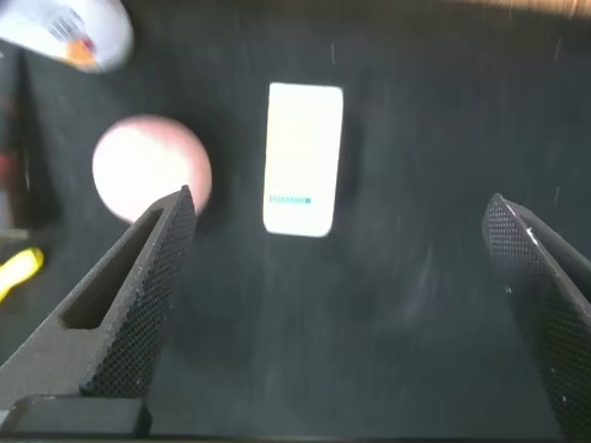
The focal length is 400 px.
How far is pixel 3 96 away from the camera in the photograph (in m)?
0.26

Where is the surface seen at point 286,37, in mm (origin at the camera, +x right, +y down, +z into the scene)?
(-6, -115, 251)

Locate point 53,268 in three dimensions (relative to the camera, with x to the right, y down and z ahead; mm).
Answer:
(-173, 34, 290)

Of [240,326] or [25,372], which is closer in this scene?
[25,372]

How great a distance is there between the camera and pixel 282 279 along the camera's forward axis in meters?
0.28

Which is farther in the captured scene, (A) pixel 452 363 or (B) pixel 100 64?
(A) pixel 452 363

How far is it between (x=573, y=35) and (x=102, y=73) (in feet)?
0.97

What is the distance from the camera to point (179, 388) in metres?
0.30

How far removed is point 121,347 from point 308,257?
0.20 meters

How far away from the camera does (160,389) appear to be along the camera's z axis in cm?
30.1

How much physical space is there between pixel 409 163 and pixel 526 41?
0.335 feet

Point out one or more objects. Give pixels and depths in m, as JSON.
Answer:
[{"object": "carton", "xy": [303, 158], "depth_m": 0.226}]

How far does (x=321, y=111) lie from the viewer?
220 mm

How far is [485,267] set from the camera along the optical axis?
0.27 meters

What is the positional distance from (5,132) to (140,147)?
0.10 meters

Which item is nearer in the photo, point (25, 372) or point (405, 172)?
point (25, 372)

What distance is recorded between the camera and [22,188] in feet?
0.86

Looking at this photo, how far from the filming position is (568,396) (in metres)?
0.08
